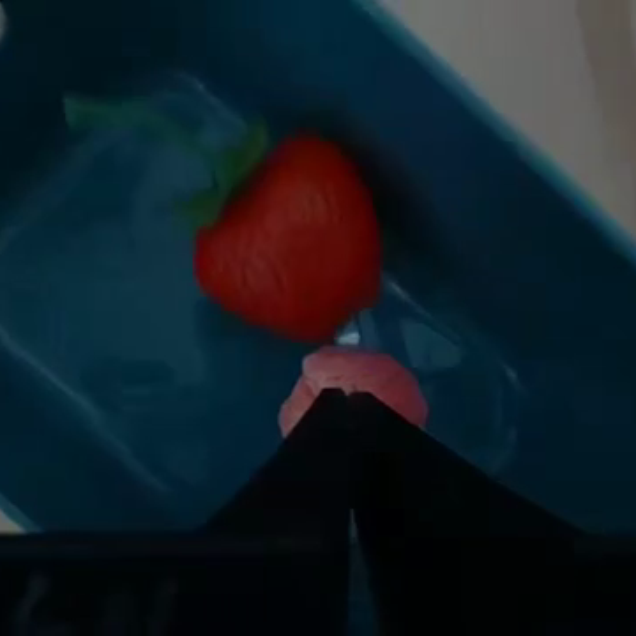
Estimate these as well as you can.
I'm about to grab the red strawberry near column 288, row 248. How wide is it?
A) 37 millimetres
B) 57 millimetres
A)

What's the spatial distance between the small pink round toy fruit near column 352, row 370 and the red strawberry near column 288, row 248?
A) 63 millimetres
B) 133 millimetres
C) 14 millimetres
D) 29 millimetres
D)

